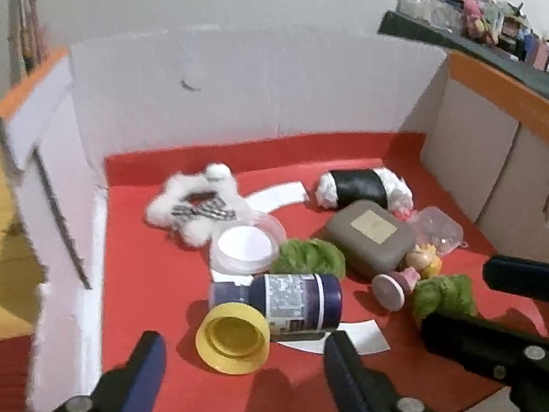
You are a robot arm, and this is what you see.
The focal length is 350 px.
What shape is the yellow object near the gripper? Round
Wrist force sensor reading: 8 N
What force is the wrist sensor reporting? 8 N
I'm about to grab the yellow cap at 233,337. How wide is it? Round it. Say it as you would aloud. three centimetres
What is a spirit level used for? It is used to check whether a surface is perfectly horizontal or vertical.
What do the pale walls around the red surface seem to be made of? Cardboard
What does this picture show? A gripper reaches toward an assortment of small objects, including a bottle, a yellow lid and green fuzzy clumps, on a red surface enclosed by pale walls.
